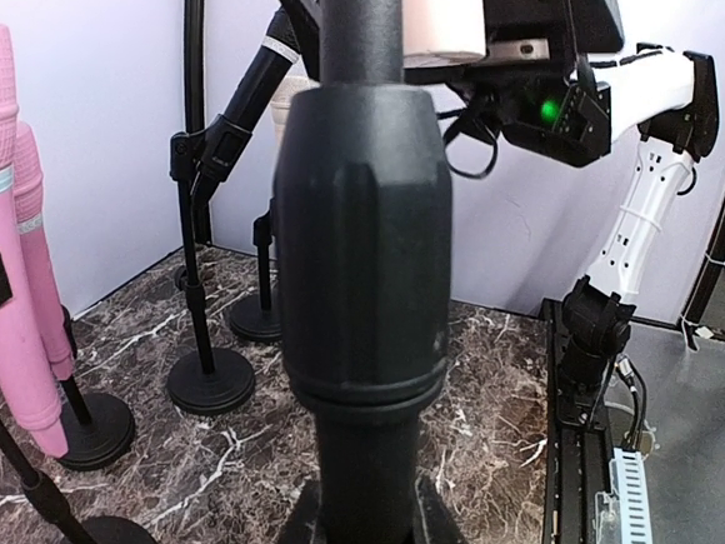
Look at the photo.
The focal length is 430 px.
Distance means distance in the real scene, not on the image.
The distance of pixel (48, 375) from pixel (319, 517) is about 7.6 inches.
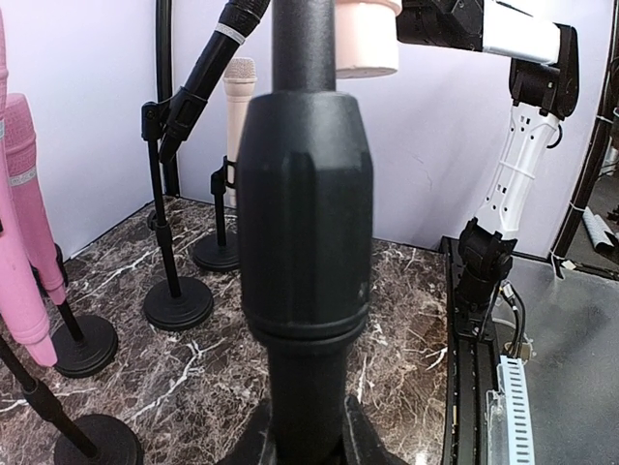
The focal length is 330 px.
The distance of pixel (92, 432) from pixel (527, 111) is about 26.3 inches.
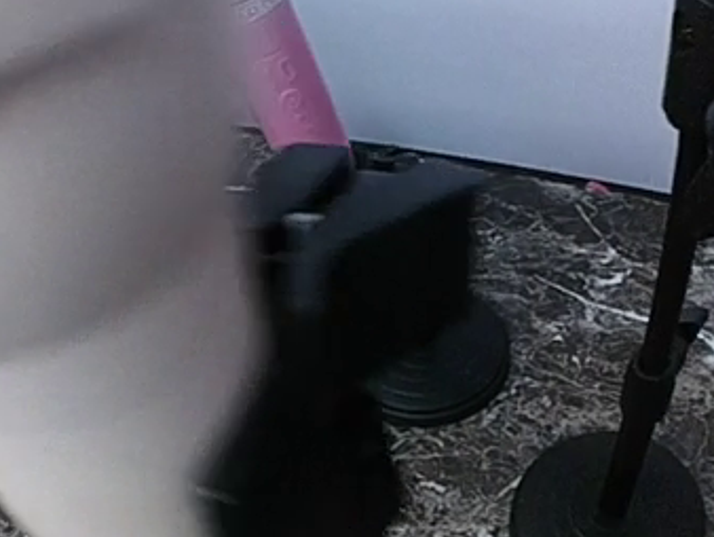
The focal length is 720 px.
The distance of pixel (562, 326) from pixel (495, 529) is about 6.2 inches.
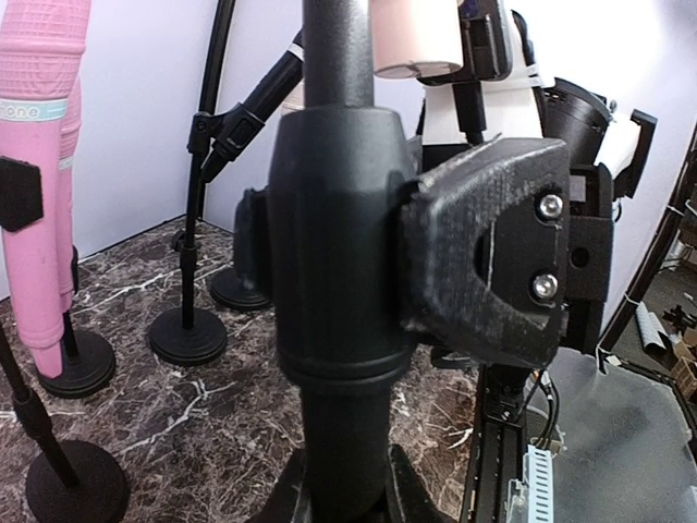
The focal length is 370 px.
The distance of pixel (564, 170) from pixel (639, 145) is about 14.0 inches.
